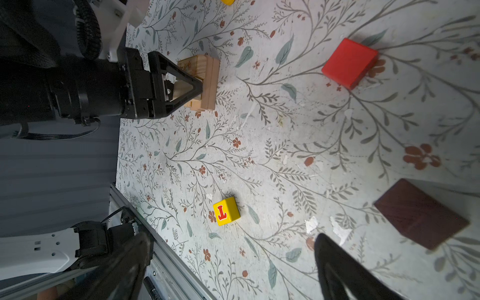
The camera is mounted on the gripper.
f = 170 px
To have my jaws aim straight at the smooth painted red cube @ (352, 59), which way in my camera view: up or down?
It's up.

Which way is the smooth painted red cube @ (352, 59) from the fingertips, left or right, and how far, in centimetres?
From here, 10.5 centimeters right.

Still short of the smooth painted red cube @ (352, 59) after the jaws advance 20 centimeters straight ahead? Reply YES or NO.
NO

